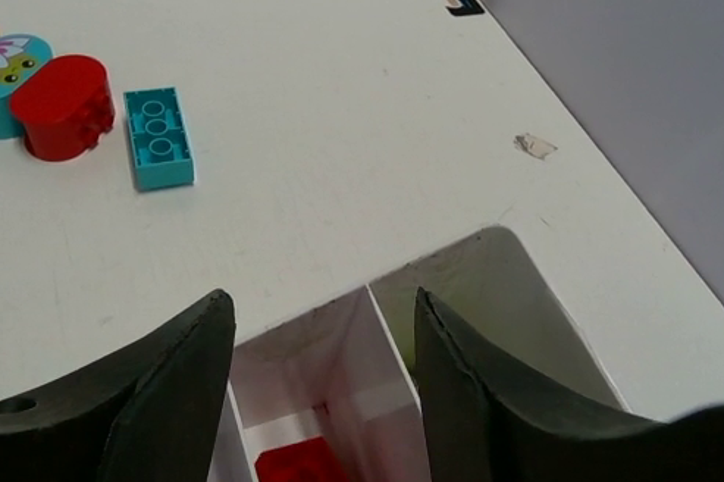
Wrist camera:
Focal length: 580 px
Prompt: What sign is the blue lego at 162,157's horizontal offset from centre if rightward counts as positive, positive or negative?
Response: Negative

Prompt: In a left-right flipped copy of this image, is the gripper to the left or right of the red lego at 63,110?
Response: Left

